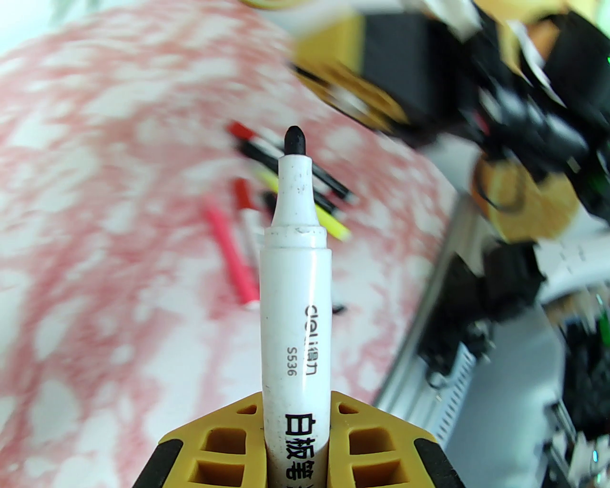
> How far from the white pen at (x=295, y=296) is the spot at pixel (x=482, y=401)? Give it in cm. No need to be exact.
The white pen at (x=295, y=296) lies at a distance from the spot at pixel (x=482, y=401) of about 47 cm.
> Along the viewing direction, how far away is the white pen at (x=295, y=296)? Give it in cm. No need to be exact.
The white pen at (x=295, y=296) has a depth from the camera of 6 cm.
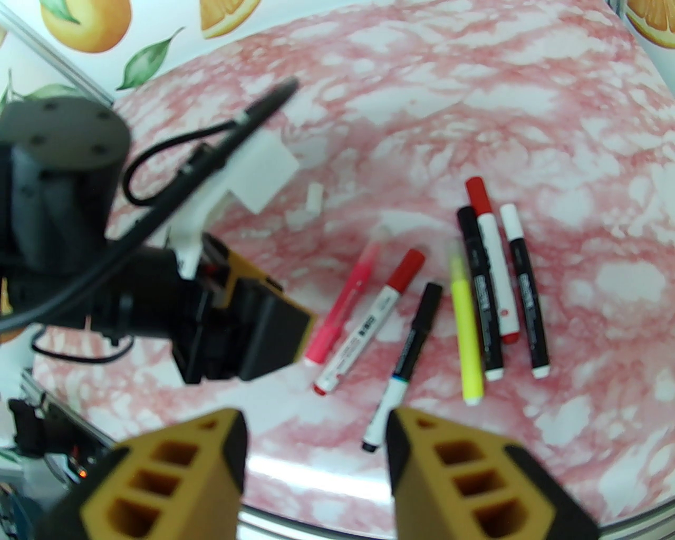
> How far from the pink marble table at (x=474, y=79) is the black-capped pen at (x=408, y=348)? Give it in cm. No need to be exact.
The pink marble table at (x=474, y=79) lies at a distance from the black-capped pen at (x=408, y=348) of about 30 cm.
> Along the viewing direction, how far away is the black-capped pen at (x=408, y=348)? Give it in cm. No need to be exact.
The black-capped pen at (x=408, y=348) has a depth from the camera of 26 cm.
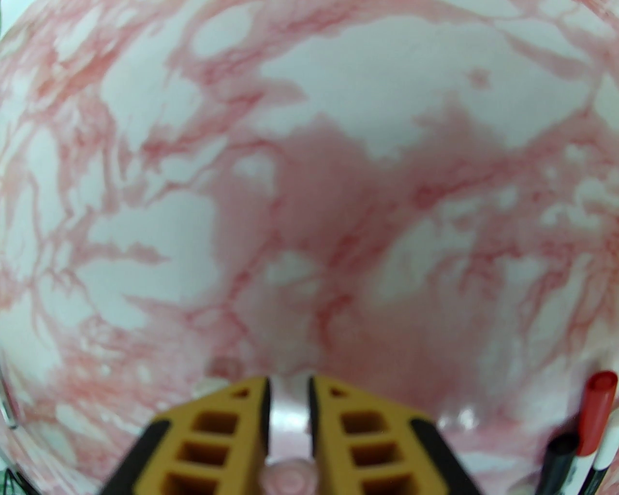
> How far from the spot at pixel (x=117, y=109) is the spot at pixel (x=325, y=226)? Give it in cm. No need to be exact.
The spot at pixel (x=117, y=109) lies at a distance from the spot at pixel (x=325, y=226) of about 11 cm.
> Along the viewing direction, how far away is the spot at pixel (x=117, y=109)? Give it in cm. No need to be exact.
The spot at pixel (x=117, y=109) has a depth from the camera of 13 cm.
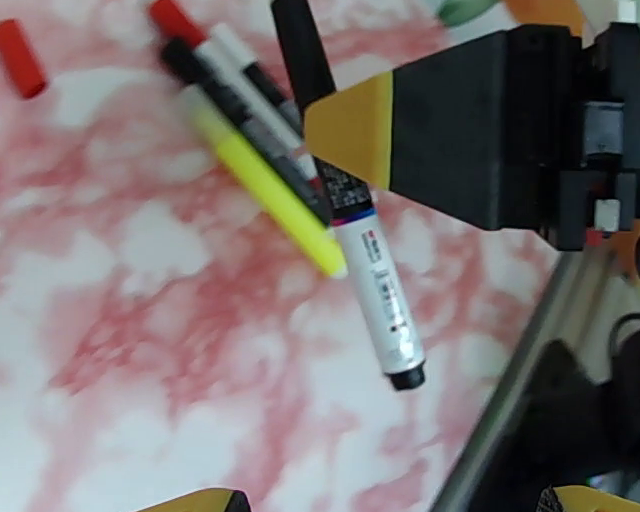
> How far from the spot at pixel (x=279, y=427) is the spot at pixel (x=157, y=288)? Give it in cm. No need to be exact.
The spot at pixel (x=279, y=427) lies at a distance from the spot at pixel (x=157, y=288) of about 9 cm.
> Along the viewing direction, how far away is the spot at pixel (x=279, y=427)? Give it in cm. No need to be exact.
The spot at pixel (x=279, y=427) has a depth from the camera of 32 cm.
